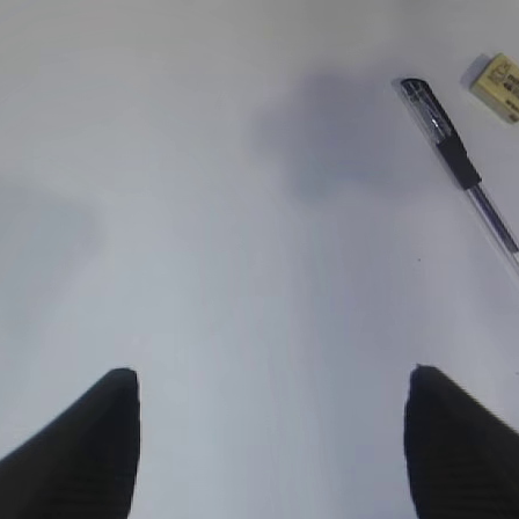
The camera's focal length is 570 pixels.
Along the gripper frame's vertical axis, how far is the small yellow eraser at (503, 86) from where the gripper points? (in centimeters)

up: 5

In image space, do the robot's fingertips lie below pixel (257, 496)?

no

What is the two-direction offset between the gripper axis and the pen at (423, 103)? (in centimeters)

right: 8, up: 4

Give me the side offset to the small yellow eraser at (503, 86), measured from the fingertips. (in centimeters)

right: 12

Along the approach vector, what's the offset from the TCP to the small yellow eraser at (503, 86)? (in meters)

0.22

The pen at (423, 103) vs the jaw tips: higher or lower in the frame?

higher

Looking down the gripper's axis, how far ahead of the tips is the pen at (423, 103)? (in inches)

9

